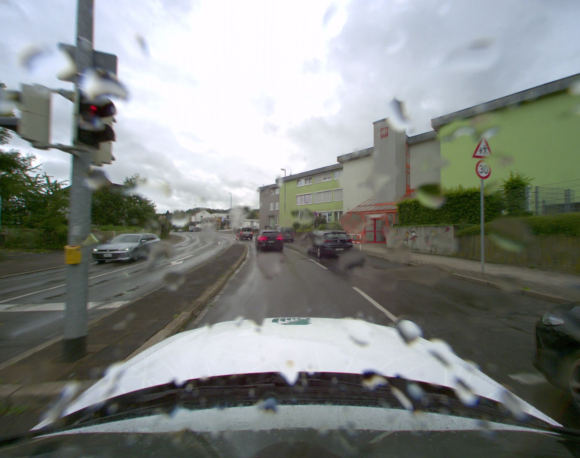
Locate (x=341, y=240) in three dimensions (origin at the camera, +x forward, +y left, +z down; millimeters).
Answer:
(11495, -2512, 551)

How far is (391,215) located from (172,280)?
19.0 meters

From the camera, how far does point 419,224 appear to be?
14255 mm

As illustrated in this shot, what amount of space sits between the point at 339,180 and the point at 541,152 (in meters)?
21.3

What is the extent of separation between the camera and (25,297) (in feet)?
18.4

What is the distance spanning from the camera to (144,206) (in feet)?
98.8

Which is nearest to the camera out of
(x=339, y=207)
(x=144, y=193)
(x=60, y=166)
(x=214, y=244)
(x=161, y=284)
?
(x=60, y=166)

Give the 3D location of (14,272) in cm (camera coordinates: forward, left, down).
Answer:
(883, 1041, 162)

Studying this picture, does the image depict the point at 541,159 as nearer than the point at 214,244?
Yes

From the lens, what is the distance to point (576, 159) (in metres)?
15.6

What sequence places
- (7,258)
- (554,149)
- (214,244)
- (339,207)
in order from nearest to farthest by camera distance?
(7,258)
(554,149)
(214,244)
(339,207)

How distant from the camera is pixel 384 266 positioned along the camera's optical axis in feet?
30.2

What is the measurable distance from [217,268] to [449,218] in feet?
38.6

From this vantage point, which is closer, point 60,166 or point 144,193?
point 60,166

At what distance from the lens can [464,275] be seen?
268 inches

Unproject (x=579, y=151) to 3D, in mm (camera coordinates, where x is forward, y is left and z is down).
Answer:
(15466, -18783, -4974)

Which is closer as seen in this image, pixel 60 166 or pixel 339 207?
pixel 60 166

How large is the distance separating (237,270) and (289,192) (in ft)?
115

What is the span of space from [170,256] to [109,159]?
12.5 m

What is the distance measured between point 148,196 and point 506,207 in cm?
3464

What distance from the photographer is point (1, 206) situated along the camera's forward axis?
10.2 metres

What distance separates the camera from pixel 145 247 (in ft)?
44.1

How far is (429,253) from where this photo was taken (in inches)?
481
